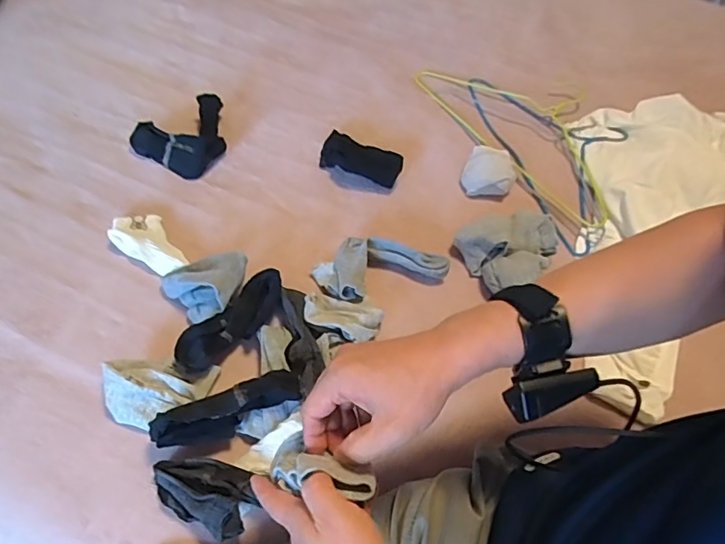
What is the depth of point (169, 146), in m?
0.767
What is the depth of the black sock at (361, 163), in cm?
79.1
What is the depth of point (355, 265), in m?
0.664
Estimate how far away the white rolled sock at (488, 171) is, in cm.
79.7
